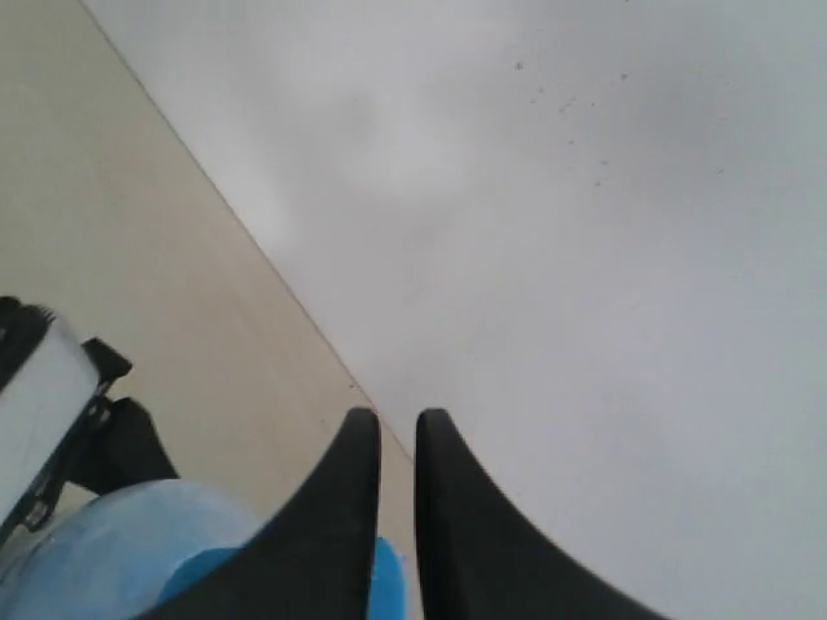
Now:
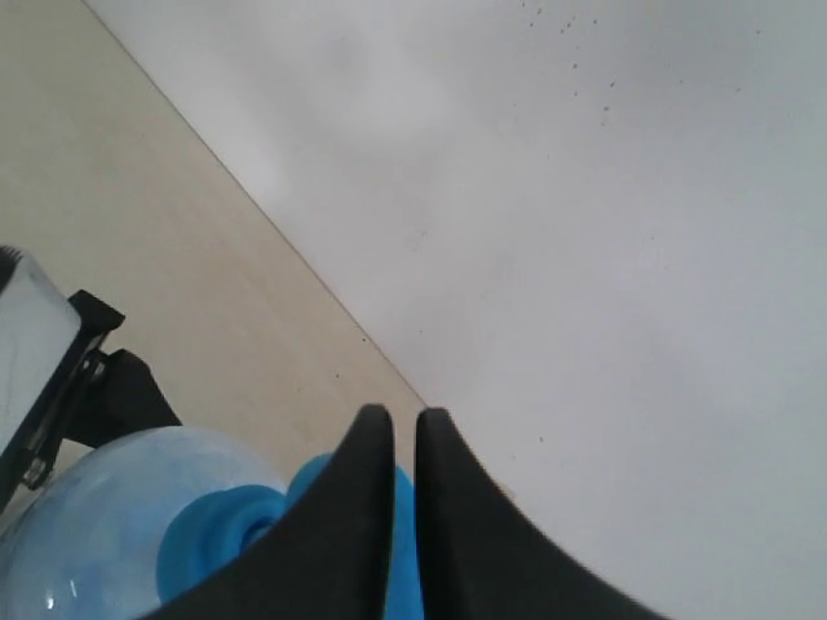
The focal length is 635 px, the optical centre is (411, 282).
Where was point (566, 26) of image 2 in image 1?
[566, 104]
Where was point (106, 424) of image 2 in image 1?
[107, 470]
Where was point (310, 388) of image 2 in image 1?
[298, 433]
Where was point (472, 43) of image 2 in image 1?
[476, 112]
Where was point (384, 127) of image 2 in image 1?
[387, 183]
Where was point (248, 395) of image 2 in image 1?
[236, 438]
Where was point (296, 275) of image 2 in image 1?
[291, 319]
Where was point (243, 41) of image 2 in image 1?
[256, 92]
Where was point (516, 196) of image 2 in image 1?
[510, 259]
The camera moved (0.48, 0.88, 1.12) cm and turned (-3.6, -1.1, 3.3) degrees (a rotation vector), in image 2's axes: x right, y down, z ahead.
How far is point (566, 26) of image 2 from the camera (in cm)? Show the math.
Match in image 1: (566, 104)
Lens distortion: small
Corrected for the turn = (566, 104) rotated by (3.6, 1.1, -3.3) degrees = (570, 50)
Disparity in y = 50 - 26 = 24 px
Pixels from centre = 50 - 282 = -232 px
Depth = (focal length × move down - pixels from centre × move ahead) / disparity = (635 × 0.88 - (-232) × 1.12) / 24 = (558.8 - (-259.84)) / 24 = 818.64 / 24 = 34.1 cm
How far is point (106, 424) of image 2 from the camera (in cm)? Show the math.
Match in image 1: (107, 470)
Lens distortion: small
Corrected for the turn = (107, 470) rotated by (3.6, 1.1, -3.3) degrees = (137, 442)
Disparity in x = 137 - 106 = 31 px
Pixels from centre = 137 - 411 = -274 px
Depth = (focal length × move right - pixels from centre × move ahead) / disparity = (635 × 0.48 - (-274) × 1.12) / 31 = (304.8 - (-306.88)) / 31 = 611.68 / 31 = 19.7 cm
